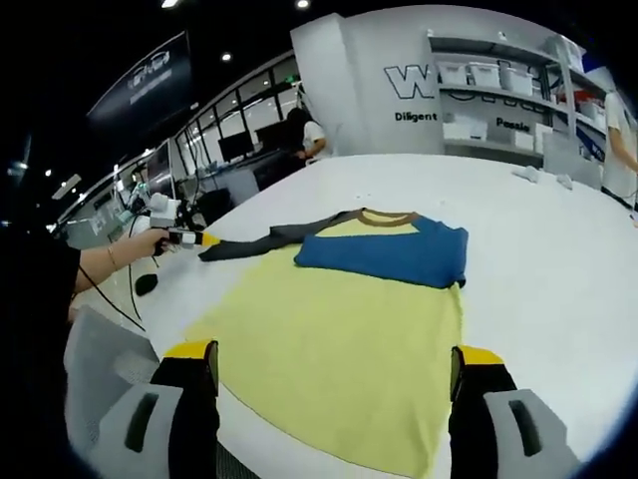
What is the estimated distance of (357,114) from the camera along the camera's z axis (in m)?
2.151

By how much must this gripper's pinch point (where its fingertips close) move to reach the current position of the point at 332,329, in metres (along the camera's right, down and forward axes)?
(-0.009, 0.042, 0.117)

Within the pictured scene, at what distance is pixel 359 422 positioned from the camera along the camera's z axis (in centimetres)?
14.6

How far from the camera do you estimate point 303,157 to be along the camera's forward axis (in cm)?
211.4

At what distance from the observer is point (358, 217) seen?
45.9 centimetres

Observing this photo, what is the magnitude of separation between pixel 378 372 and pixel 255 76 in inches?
178.60

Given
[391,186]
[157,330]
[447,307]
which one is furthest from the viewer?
[391,186]

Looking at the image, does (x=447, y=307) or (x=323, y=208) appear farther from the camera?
(x=323, y=208)

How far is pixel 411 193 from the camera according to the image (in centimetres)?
53.0

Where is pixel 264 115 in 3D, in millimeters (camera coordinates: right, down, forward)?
(-1264, -2589, 3311)

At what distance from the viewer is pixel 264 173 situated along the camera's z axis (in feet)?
7.048

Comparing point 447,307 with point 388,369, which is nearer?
point 388,369

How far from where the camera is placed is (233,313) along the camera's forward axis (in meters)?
0.297

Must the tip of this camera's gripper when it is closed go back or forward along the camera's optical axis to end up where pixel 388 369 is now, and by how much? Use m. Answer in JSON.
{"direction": "forward", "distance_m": 0.059}

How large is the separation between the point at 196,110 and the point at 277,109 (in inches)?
106.00

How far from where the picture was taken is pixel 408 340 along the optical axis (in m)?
0.208

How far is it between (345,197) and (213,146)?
5.351 metres

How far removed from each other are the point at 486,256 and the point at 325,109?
2578 mm

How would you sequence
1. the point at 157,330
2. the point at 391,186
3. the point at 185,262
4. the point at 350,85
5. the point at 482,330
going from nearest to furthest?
1. the point at 482,330
2. the point at 157,330
3. the point at 185,262
4. the point at 391,186
5. the point at 350,85

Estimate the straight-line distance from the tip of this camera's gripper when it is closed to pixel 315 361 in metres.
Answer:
0.114

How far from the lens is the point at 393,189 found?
57.2 cm

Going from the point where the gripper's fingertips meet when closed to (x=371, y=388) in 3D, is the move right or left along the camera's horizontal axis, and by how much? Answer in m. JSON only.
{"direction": "right", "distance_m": 0.029}

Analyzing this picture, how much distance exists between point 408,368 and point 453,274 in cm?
14.4

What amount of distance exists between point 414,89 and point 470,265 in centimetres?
257.9

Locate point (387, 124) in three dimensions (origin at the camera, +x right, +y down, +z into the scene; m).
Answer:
(0.713, -1.575, 2.238)

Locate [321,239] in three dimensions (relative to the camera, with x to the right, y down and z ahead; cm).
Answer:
(-1.7, -2.1, 41.4)

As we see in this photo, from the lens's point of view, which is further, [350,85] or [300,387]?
[350,85]
